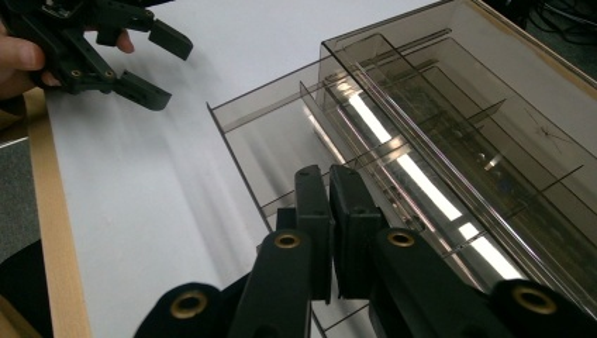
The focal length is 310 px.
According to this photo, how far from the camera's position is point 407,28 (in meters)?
0.236

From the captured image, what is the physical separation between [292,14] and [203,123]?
0.196 metres

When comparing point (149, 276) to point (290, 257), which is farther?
point (149, 276)

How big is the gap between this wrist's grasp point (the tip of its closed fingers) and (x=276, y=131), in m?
0.196

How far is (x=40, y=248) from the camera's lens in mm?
356

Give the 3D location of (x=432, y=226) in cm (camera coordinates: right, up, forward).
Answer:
(8.2, -3.5, 18.5)

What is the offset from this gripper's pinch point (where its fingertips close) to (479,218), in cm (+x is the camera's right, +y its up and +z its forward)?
(8.2, -1.9, 4.0)

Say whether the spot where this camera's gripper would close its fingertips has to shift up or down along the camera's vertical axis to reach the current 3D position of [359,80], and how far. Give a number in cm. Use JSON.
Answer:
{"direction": "up", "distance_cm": 6.1}

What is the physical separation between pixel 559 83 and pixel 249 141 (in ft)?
0.801

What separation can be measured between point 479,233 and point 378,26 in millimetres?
154

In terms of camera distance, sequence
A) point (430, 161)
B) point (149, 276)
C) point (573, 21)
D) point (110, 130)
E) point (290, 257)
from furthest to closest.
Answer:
point (573, 21) → point (110, 130) → point (149, 276) → point (430, 161) → point (290, 257)

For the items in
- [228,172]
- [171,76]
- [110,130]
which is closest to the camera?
[228,172]

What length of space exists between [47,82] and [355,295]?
32.8 cm

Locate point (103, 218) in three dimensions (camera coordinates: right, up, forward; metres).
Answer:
(-0.164, -0.042, 0.256)

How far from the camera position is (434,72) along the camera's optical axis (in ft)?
0.939

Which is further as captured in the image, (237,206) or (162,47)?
(162,47)

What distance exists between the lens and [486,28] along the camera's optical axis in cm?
23.6

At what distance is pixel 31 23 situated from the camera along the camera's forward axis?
22.0 cm

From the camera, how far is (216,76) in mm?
338

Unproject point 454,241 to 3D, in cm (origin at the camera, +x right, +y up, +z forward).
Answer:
(8.9, -4.2, 17.4)

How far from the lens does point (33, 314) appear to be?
304mm

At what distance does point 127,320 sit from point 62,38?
0.218 meters

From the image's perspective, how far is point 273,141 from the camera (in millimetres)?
295

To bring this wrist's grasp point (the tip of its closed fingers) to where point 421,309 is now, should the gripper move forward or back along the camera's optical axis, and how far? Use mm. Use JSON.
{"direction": "back", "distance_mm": 62}

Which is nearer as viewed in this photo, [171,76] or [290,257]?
[290,257]

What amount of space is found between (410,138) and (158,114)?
25.0 cm

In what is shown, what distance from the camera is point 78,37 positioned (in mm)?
238
